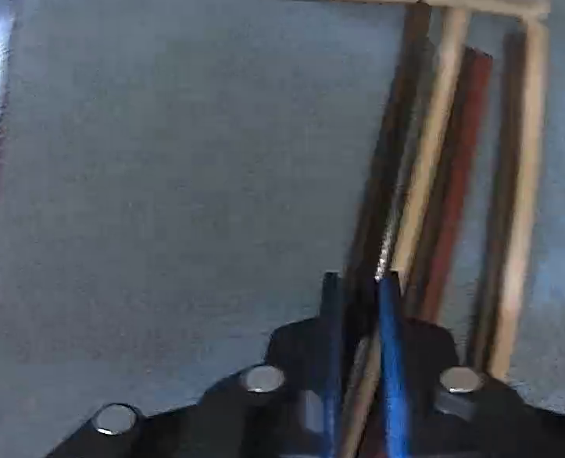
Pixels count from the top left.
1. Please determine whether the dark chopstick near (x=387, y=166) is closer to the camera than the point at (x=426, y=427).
No
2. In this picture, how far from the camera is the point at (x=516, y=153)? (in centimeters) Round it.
16 centimeters
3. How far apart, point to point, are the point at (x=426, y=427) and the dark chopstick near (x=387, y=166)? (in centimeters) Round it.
9 centimeters
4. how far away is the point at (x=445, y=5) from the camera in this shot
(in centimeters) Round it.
17 centimeters
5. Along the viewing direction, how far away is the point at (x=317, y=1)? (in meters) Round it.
0.17 meters
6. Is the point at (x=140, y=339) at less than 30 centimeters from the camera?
Yes
